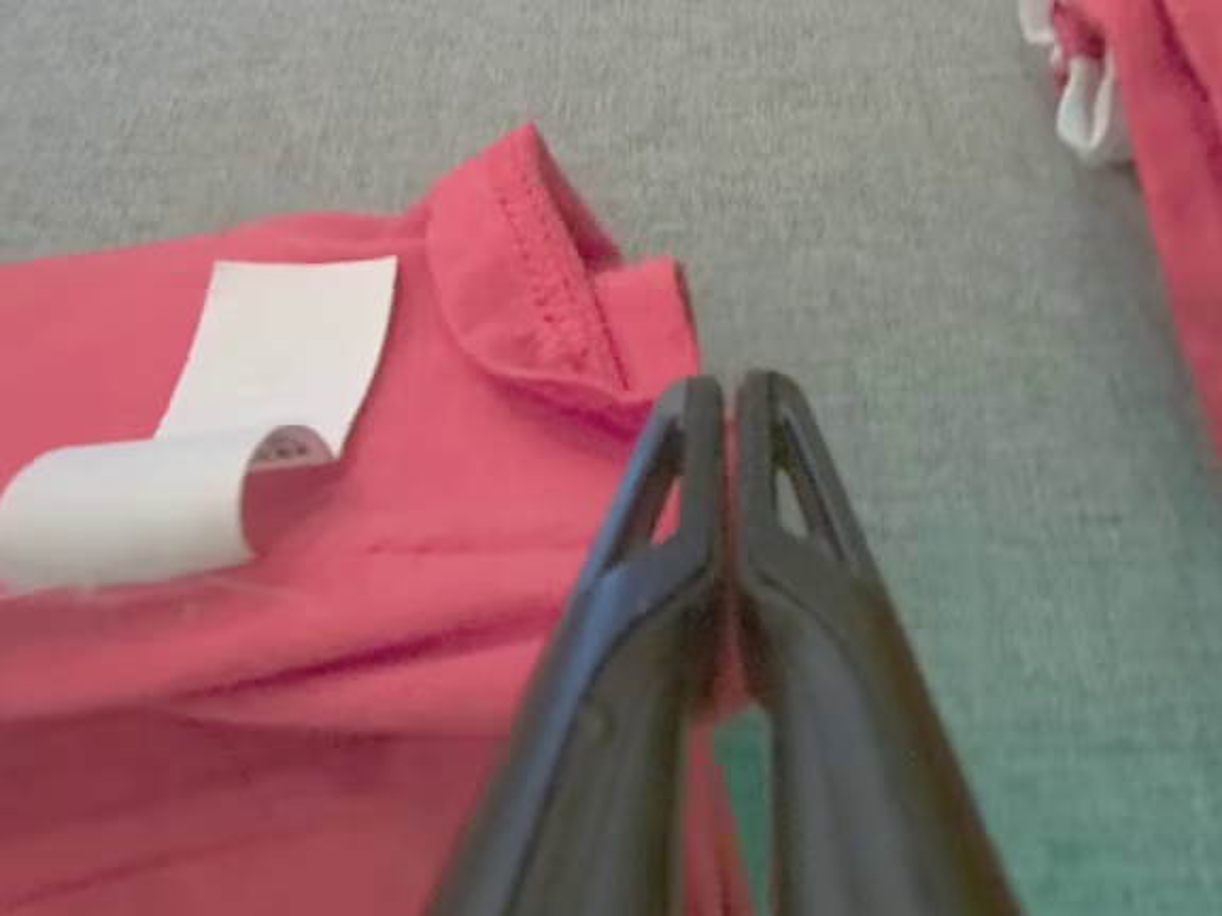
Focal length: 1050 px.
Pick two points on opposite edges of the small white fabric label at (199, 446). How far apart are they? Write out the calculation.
Actual span ~ 5.4 cm
Edge pixels: (67, 585), (379, 260)
Apparent span = sqrt((379 - 67)**2 + (585 - 260)**2) = 451 px
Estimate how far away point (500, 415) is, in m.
0.12
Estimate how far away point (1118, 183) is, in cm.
17.1
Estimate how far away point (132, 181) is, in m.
0.19
